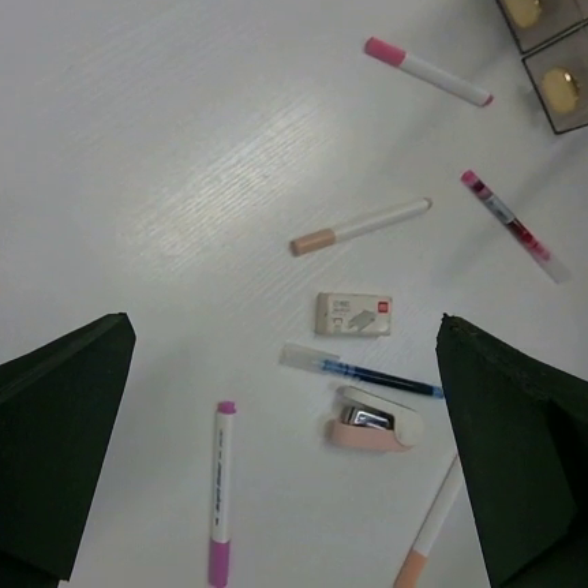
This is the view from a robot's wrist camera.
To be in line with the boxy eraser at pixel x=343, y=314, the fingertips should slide 0.036 meters right.
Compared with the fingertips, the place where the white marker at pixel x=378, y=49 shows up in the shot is higher.
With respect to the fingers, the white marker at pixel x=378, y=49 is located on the right.
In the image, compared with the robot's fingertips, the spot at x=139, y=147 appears higher.
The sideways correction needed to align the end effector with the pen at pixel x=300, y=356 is 0.005 meters right.
